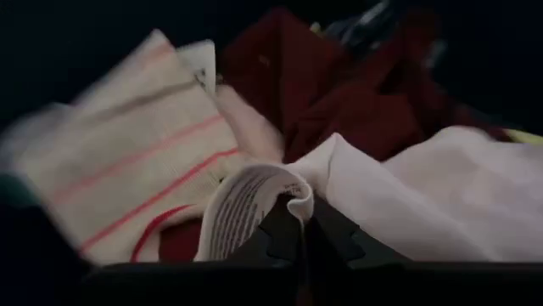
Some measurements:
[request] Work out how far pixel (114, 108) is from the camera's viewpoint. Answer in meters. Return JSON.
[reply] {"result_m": 0.145}
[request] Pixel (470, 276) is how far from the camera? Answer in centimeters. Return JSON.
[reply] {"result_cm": 3.4}
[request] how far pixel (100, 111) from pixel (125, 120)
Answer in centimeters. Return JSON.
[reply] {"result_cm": 1.3}
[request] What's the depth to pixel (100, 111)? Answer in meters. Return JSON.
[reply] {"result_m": 0.144}
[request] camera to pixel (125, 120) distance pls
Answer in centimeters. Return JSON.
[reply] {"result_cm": 14.6}
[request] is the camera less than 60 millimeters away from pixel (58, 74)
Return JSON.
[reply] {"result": false}
